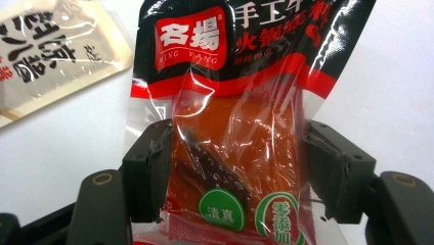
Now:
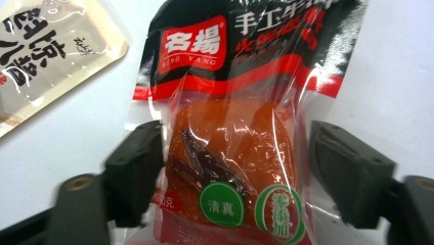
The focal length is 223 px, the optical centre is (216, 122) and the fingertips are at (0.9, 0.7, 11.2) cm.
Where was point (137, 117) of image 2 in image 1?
[138, 116]
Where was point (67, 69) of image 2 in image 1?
[74, 73]
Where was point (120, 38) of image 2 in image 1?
[127, 51]
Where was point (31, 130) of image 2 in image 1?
[29, 125]
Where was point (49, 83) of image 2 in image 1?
[55, 83]
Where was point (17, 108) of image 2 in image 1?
[19, 103]
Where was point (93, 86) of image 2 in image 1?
[97, 90]
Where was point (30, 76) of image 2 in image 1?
[37, 74]
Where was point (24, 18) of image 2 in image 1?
[35, 20]
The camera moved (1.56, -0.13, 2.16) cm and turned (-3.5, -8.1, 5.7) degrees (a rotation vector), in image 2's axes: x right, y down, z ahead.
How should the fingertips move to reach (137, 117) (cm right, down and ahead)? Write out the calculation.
Same point in image 1: (138, 116)
Lens distortion: small
With the camera's turn undone = (138, 116) rotated by (3.5, 8.1, -5.7) degrees = (171, 109)
Disparity in x = 171 - 137 = 34 px
Pixels from centre = 171 - 216 = -45 px
Depth = (focal length · move right - pixels from centre · move ahead) / disparity = (223 · 1.56 - (-45) · 2.16) / 34 = (347.88 - (-97.2)) / 34 = 445.08 / 34 = 13.1 cm
Right of the camera = (x - centre x) · depth / focal length = (137 - 216) · 13.1 / 223 = -4.6 cm
Down from the camera = (y - centre y) · depth / focal length = (117 - 122) · 13.1 / 223 = -0.3 cm
From the fingertips = (right, down, depth) - fingertips = (-4.6, -0.3, 13.1) - (0.9, 0.7, 11.2) = (-5.5, -1.0, 1.9) cm
Between the fingers? no
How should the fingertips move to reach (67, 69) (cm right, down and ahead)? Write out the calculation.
Same point in image 1: (74, 73)
Lens distortion: small
With the camera's turn undone = (74, 73) rotated by (3.5, 8.1, -5.7) degrees = (109, 75)
Disparity in x = 109 - 67 = 42 px
Pixels from centre = 109 - 216 = -107 px
Depth = (focal length · move right - pixels from centre · move ahead) / disparity = (223 · 1.56 - (-107) · 2.16) / 42 = (347.88 - (-231.12)) / 42 = 579 / 42 = 13.8 cm
Right of the camera = (x - centre x) · depth / focal length = (67 - 216) · 13.8 / 223 = -9.2 cm
Down from the camera = (y - centre y) · depth / focal length = (69 - 122) · 13.8 / 223 = -3.3 cm
From the fingertips = (right, down, depth) - fingertips = (-9.2, -3.3, 13.8) - (0.9, 0.7, 11.2) = (-10.1, -4.0, 2.6) cm
Between the fingers? no
